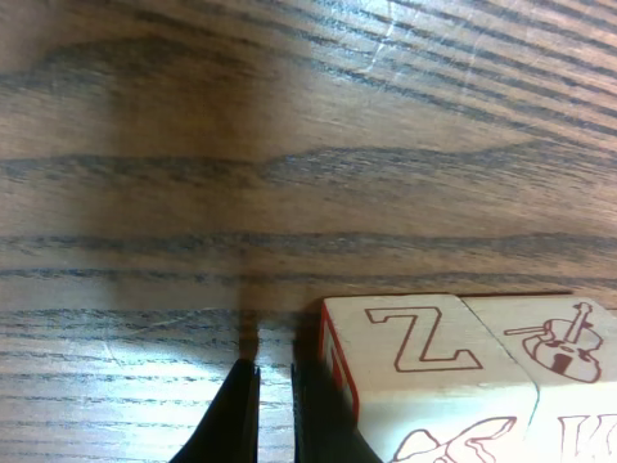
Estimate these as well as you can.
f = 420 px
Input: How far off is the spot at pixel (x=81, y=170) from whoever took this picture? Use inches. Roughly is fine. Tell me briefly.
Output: The spot at pixel (x=81, y=170) sits 3in from the camera.
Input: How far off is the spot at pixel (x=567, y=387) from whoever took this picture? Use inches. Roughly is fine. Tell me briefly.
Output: The spot at pixel (x=567, y=387) sits 3in from the camera.
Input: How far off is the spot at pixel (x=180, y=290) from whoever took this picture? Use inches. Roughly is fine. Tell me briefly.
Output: The spot at pixel (x=180, y=290) sits 3in from the camera.
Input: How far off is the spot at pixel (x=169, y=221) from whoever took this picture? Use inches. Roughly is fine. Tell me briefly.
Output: The spot at pixel (x=169, y=221) sits 3in from the camera.
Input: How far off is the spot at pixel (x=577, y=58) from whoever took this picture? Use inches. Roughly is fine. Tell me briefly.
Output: The spot at pixel (x=577, y=58) sits 3in from the camera.
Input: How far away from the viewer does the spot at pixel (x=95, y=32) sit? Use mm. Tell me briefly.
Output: Looking through the camera, the spot at pixel (x=95, y=32) is about 64mm away.
